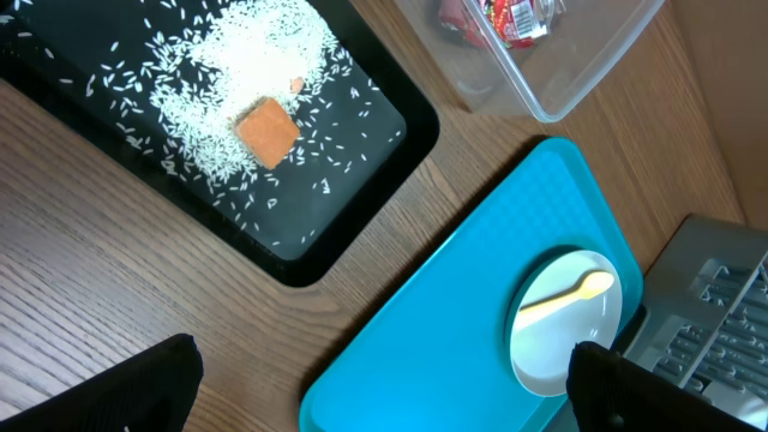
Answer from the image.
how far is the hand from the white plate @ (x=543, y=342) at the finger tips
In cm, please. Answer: 44.6 cm
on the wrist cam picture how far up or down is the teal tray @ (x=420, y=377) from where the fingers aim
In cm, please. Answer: down 26.4 cm
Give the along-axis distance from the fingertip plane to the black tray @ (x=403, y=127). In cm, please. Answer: 28.1 cm
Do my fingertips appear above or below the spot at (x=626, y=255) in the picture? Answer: below
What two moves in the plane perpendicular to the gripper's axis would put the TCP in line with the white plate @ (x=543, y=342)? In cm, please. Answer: right 19.4 cm and down 27.7 cm
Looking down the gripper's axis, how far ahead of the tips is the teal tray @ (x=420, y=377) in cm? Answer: 22.7 cm
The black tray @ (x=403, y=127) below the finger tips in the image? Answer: no
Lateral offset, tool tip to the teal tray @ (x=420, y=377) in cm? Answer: right 3.8 cm
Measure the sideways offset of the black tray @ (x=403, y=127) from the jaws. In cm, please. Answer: right 1.7 cm
